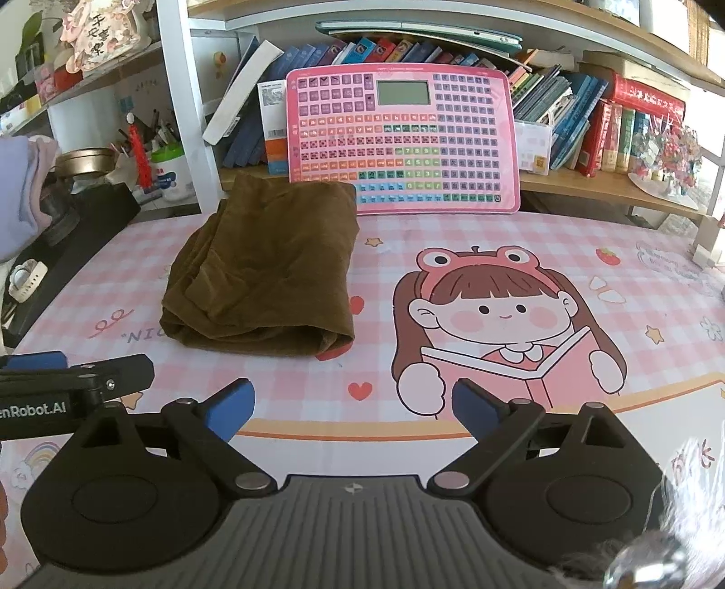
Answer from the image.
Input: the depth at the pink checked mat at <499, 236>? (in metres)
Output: 0.38
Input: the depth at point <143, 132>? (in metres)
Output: 0.58
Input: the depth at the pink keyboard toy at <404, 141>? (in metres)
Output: 0.40
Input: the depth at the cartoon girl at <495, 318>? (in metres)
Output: 0.28
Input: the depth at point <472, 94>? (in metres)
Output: 0.38
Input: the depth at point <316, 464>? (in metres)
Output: 0.19
